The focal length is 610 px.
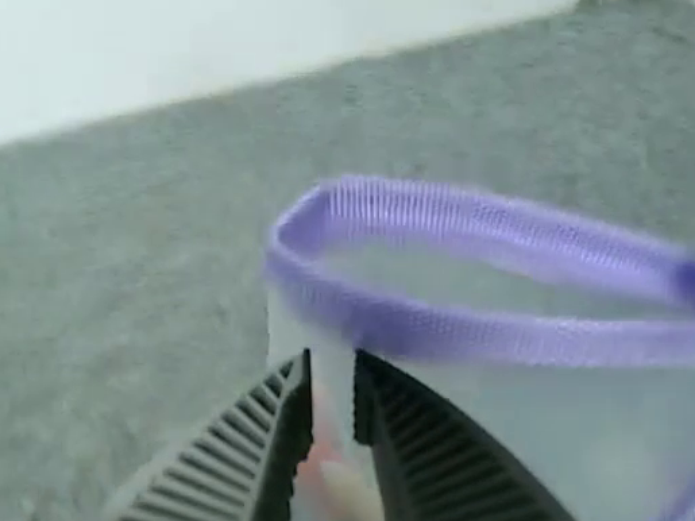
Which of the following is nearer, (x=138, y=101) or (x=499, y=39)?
(x=138, y=101)

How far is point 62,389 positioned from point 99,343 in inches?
1.22

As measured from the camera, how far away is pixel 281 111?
0.49m

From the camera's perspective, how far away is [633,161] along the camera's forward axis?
1.571 ft

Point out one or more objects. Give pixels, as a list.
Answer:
- pouch (525, 405)

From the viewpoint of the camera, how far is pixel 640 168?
473 mm

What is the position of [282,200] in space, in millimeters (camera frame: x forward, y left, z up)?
(427, 45, 42)

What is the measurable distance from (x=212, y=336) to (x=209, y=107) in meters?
0.22

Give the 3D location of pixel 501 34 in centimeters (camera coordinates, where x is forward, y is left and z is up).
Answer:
(59.9, -15.1, 22.1)

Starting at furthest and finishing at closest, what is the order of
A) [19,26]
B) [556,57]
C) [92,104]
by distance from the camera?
[556,57] → [92,104] → [19,26]

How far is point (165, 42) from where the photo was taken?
1.497 ft

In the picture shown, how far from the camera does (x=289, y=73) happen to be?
20.79 inches

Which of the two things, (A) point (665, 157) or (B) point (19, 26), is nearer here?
(B) point (19, 26)

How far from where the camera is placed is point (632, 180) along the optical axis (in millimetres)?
464

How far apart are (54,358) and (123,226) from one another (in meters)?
0.10

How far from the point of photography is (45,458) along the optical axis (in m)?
0.30

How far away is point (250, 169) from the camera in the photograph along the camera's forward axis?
1.465ft

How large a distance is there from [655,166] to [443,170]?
170mm
